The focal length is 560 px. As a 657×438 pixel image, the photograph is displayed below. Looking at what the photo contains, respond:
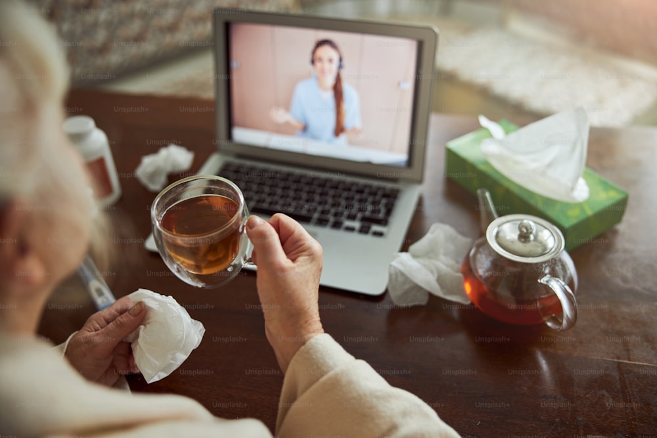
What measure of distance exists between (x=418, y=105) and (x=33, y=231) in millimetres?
790

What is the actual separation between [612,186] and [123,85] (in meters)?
2.08

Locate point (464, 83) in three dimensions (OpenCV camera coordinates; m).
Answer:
(0.52, -0.52, 2.14)

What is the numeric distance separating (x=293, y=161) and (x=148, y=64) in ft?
5.26

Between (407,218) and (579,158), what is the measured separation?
32cm

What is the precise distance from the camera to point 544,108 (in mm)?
1901

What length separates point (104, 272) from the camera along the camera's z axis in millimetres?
985

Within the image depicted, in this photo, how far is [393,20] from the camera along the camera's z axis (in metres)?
2.58

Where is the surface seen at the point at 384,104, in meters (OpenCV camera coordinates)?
(0.11, -0.23, 1.11)

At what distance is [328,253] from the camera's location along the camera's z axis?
39.3 inches

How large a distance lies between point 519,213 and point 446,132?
348 millimetres

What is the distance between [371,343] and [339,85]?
54 centimetres

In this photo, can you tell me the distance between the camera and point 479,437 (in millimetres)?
722

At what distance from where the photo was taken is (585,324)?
2.84ft

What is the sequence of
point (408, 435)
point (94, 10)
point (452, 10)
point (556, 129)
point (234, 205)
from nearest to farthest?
point (408, 435)
point (234, 205)
point (556, 129)
point (94, 10)
point (452, 10)

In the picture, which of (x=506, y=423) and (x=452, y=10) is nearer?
(x=506, y=423)

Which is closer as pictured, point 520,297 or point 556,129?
point 520,297

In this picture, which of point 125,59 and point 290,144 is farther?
point 125,59

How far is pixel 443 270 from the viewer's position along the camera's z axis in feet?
3.02

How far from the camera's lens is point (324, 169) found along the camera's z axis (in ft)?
3.92

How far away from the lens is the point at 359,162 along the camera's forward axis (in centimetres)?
116

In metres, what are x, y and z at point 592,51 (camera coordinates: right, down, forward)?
(1.02, -0.65, 2.19)

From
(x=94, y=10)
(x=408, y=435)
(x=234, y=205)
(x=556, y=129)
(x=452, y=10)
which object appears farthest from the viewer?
(x=452, y=10)
